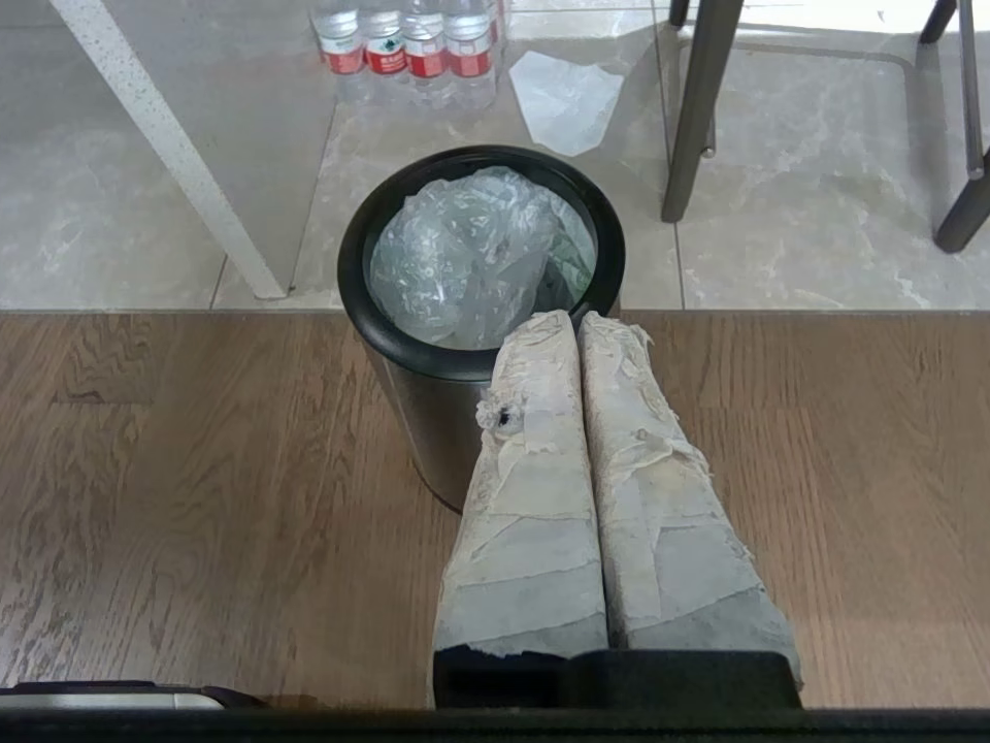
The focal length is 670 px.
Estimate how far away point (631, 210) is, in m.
0.925
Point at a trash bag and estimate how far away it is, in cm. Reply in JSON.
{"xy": [485, 259], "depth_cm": 48.2}
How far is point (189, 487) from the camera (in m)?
0.764
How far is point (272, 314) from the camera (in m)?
0.871
